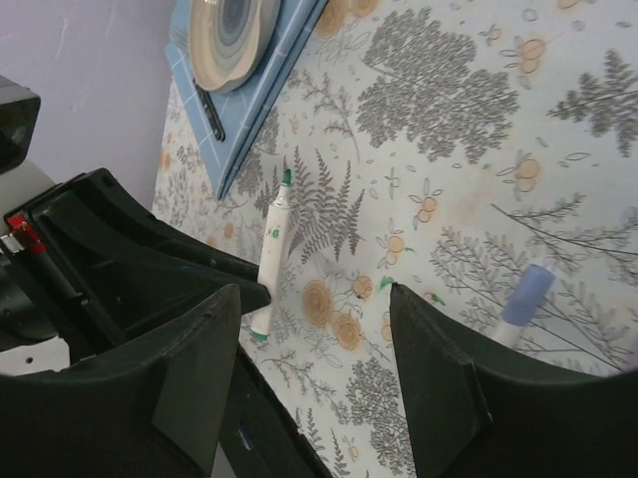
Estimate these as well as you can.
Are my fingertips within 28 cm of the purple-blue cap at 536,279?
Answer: yep
